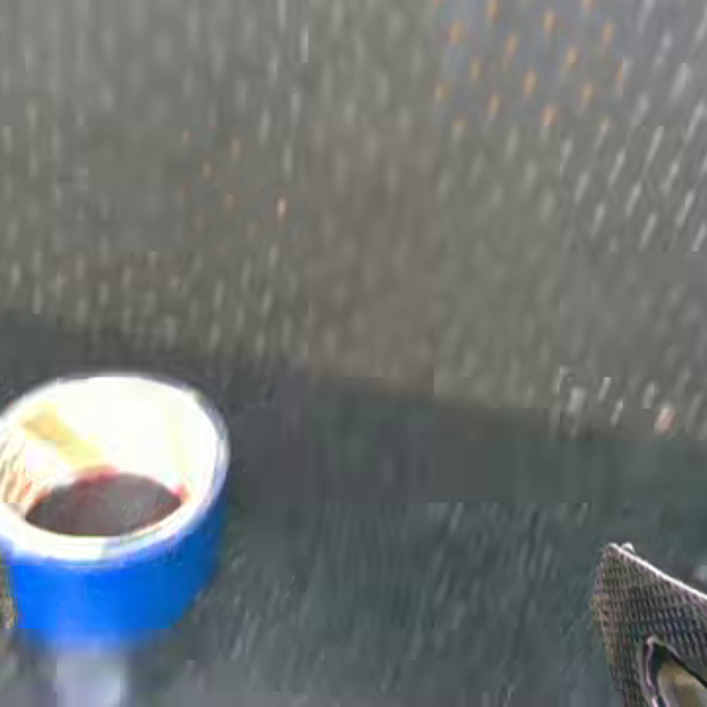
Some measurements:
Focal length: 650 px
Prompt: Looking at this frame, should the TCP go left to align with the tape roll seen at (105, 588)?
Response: Yes

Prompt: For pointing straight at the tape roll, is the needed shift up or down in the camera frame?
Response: Down

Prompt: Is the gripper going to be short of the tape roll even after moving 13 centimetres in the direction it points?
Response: No

